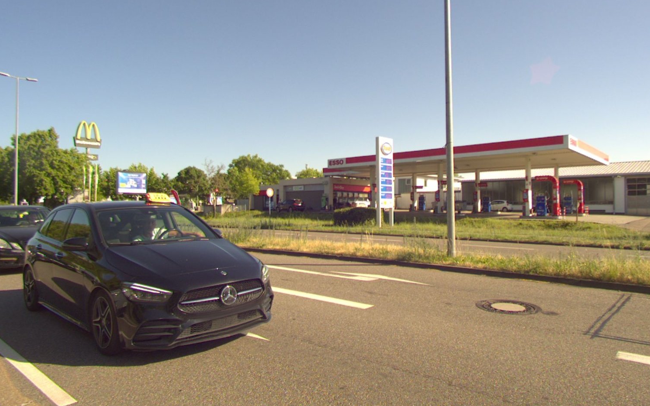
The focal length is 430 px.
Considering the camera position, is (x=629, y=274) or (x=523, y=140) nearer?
(x=629, y=274)

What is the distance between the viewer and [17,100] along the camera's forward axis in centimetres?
3040

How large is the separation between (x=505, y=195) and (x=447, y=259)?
51.2 meters

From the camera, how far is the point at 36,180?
80417mm

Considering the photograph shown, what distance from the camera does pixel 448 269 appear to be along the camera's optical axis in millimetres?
9046

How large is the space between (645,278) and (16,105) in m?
36.2

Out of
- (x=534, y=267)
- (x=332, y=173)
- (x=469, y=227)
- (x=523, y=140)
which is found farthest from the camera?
(x=332, y=173)

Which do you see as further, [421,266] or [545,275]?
[421,266]

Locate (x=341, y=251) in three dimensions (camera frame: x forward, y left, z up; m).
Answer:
(11.31, -0.42, -1.23)

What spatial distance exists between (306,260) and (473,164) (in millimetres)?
35342

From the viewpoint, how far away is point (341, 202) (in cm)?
5687

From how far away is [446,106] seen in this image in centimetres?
968

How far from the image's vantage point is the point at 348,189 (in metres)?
57.9

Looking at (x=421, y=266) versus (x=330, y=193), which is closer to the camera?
(x=421, y=266)

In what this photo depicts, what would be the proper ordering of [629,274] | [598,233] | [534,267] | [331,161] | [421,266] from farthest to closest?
[331,161]
[598,233]
[421,266]
[534,267]
[629,274]

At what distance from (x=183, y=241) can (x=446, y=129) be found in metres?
6.62

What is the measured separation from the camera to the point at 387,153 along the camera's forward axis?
1244 inches

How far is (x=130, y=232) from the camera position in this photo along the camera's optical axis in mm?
6327

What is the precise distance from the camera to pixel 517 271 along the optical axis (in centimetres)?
834

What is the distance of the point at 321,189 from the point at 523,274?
48.0 meters

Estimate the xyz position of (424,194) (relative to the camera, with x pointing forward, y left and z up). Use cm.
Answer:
(6414, -1489, 126)

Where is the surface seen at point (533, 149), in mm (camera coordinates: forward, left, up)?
(31968, -15559, 3920)

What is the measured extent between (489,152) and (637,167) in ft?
94.7
